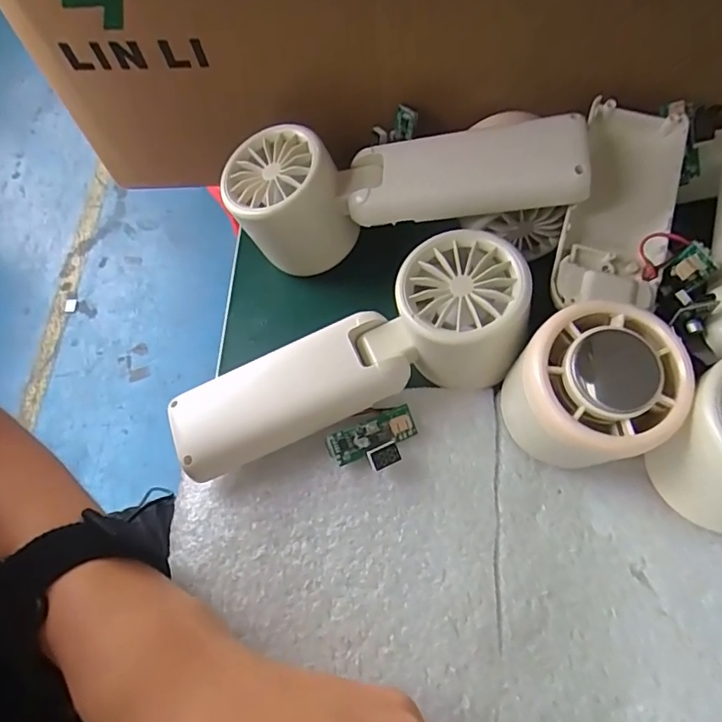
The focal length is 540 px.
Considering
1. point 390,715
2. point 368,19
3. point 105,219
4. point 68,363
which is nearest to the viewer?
point 390,715

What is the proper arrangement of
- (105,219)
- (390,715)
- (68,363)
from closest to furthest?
(390,715) → (68,363) → (105,219)

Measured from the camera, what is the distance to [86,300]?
1201 mm

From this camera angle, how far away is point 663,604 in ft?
0.666

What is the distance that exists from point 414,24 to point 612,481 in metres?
0.220

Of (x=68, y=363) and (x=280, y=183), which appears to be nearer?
(x=280, y=183)

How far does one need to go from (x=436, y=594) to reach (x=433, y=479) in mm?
45

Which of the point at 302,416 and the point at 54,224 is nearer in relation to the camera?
the point at 302,416

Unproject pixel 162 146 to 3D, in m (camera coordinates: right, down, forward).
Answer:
(-0.111, -0.119, 0.300)

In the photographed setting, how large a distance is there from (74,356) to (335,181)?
1.078 meters

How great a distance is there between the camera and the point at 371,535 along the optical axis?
223 millimetres

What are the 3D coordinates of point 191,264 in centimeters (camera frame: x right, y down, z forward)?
(-38.6, -21.9, 122.4)

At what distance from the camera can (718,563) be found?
0.206 metres

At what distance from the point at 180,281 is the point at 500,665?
114.2 cm

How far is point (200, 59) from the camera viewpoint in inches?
9.70

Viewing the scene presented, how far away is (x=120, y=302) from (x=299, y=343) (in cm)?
109.5

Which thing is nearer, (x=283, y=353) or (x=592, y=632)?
(x=592, y=632)

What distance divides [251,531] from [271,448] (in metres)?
0.036

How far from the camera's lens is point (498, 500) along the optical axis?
0.223 metres

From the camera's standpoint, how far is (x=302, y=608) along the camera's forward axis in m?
0.215

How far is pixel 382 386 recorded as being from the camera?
229mm

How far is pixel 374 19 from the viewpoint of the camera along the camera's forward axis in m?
0.234

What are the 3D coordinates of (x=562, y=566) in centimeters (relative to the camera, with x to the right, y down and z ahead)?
(7.9, 8.1, 21.1)
